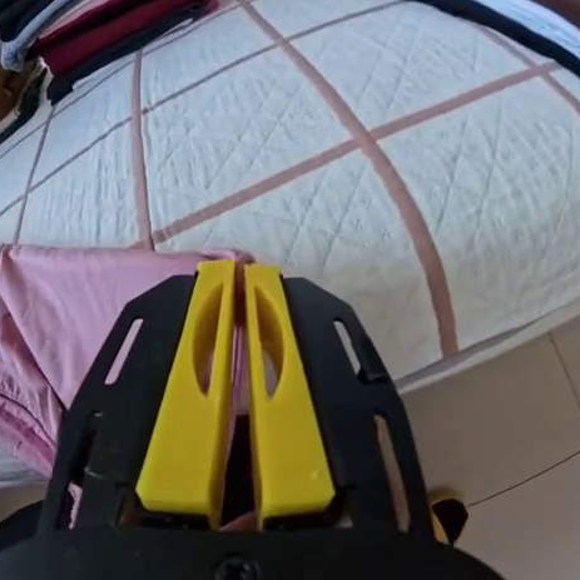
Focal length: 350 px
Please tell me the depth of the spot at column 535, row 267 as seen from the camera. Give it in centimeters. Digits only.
19

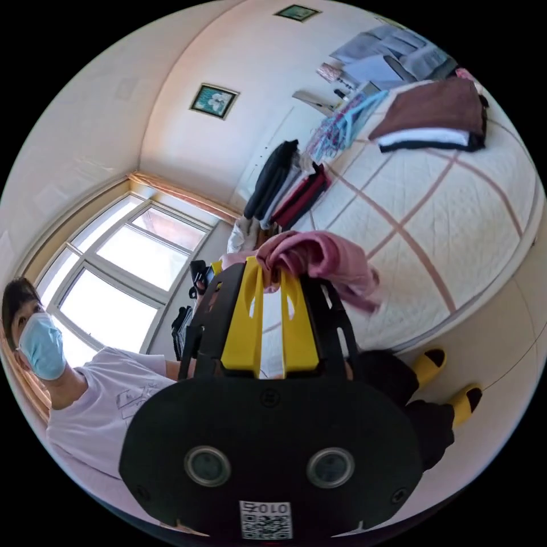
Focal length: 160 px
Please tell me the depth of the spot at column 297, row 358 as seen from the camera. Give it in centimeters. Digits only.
6

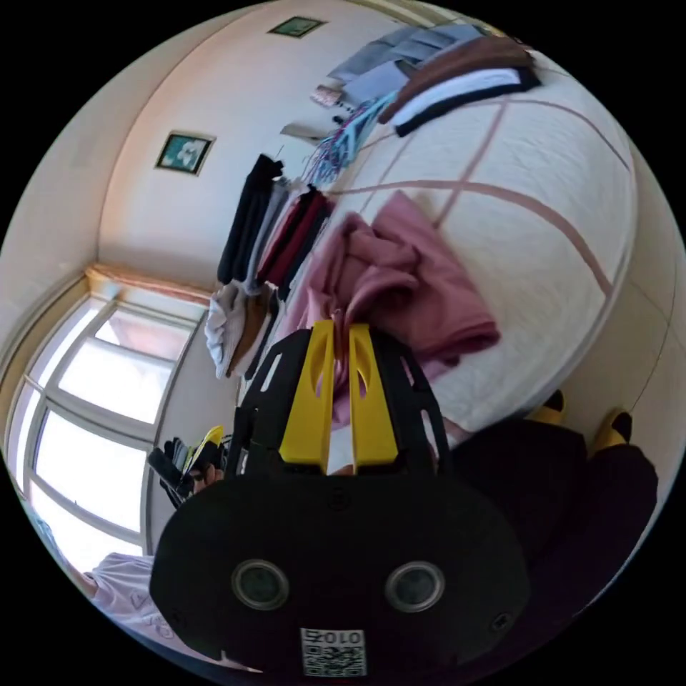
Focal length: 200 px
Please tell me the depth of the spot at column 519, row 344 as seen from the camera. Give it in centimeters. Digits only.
10

